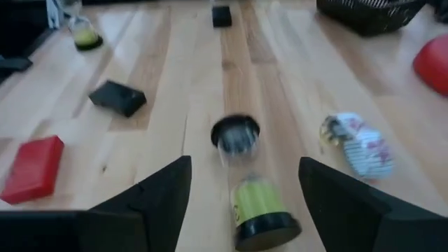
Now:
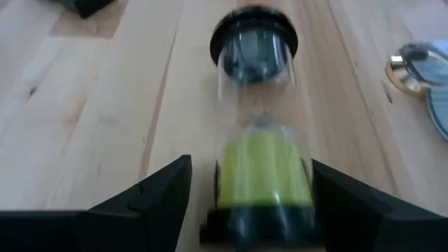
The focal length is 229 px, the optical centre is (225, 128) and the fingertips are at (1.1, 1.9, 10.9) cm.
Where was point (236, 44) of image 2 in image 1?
[227, 135]
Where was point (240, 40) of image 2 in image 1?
[229, 133]
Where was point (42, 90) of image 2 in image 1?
[109, 167]
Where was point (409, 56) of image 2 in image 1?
[330, 123]
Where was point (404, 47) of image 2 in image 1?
[327, 117]
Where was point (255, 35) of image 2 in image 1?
[236, 129]
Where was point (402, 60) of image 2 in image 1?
[327, 126]
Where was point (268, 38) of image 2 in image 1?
[243, 130]
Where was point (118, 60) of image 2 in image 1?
[152, 144]
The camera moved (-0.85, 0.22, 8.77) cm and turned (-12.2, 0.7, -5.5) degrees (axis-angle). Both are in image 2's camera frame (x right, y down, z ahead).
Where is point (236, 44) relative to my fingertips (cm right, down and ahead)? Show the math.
Same point in image 1: (227, 135)
Lens distortion: small
Without the rotation = (227, 135) rotated by (12.2, -0.7, 5.5) degrees = (226, 86)
Shift in y = 86 - 44 = 42 px
Pixels from centre = 86 - 128 = -42 px
Depth = (focal length * move down - pixels from centre * move ahead) / shift = (229 * 0.22 - (-42) * 8.77) / 42 = (50.38 - (-368.34)) / 42 = 418.72 / 42 = 10.0 cm
Right of the camera = (x - centre x) * depth / focal length = (236 - 225) * 10.0 / 229 = 0.5 cm
Down from the camera = (y - centre y) * depth / focal length = (44 - 128) * 10.0 / 229 = -3.7 cm
From the fingertips = (right, down, depth) - fingertips = (0.5, -3.7, 10.0) - (1.1, 1.9, 10.9) = (-0.6, -5.6, -0.9) cm
If I closed now, would that point be between the fingertips? no
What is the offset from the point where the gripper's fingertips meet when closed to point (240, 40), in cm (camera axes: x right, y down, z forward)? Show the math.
Same point in image 1: (229, 133)
Lens distortion: small
Without the rotation = (229, 133) rotated by (12.2, -0.7, 5.5) degrees = (228, 84)
Shift in y = 84 - 40 = 44 px
Pixels from centre = 84 - 128 = -44 px
Depth = (focal length * move down - pixels from centre * move ahead) / shift = (229 * 0.22 - (-44) * 8.77) / 44 = (50.38 - (-385.88)) / 44 = 436.26 / 44 = 9.9 cm
Right of the camera = (x - centre x) * depth / focal length = (240 - 225) * 9.9 / 229 = 0.6 cm
Down from the camera = (y - centre y) * depth / focal length = (40 - 128) * 9.9 / 229 = -3.8 cm
From the fingertips = (right, down, depth) - fingertips = (0.6, -3.8, 9.9) - (1.1, 1.9, 10.9) = (-0.5, -5.7, -1.0) cm
If I closed now, would that point be between the fingertips? no
